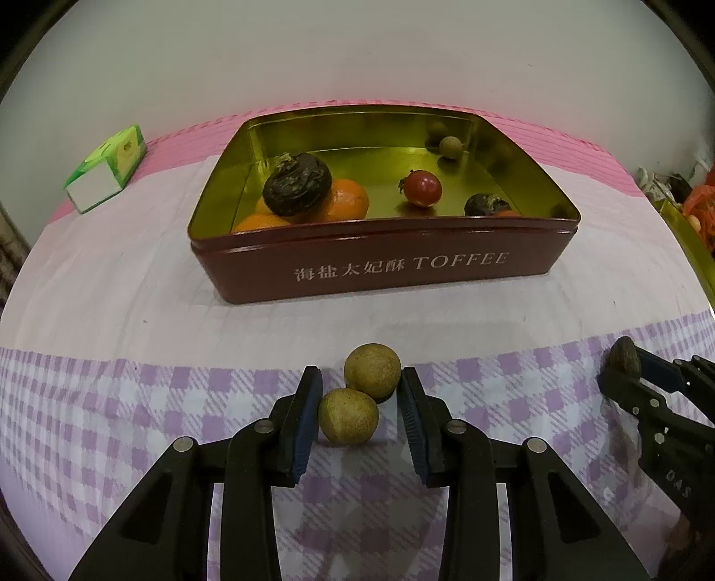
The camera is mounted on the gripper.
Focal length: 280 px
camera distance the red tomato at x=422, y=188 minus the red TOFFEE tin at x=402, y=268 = 0.036 meters.
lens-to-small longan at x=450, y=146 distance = 0.229 meters.
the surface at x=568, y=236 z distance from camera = 0.135 meters.
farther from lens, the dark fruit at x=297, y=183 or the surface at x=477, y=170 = The surface at x=477, y=170.
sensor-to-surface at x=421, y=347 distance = 0.138 meters.
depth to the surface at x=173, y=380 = 0.123 meters.
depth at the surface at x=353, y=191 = 0.149 meters.
